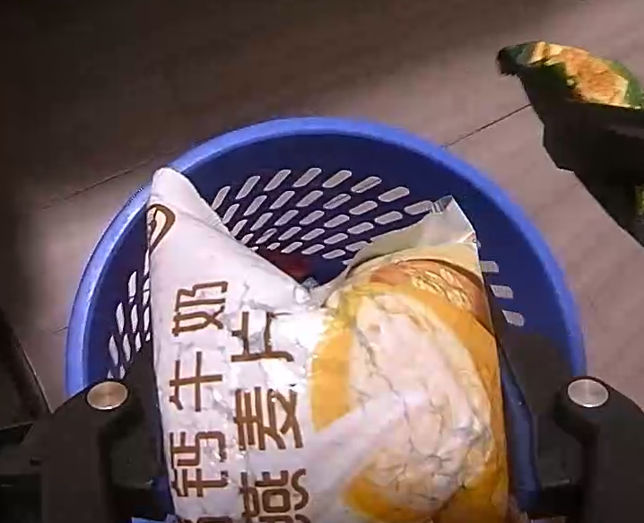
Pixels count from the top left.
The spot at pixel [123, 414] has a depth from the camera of 8.0 cm.
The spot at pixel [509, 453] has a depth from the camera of 7.7 cm.
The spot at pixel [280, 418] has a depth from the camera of 7.3 cm.
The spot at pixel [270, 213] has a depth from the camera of 35.4 cm.
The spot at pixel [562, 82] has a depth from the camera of 13.3 cm.
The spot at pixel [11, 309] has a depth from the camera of 45.4 cm.
